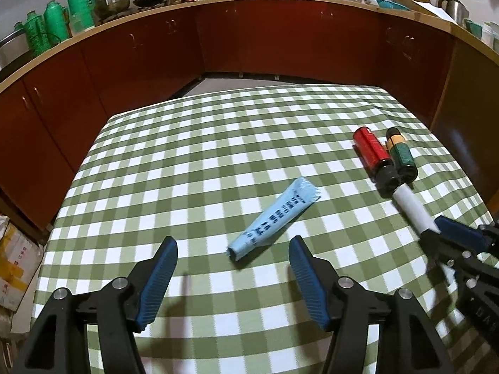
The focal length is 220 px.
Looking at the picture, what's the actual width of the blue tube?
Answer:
0.7 inches
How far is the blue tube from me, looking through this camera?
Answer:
5.6 inches
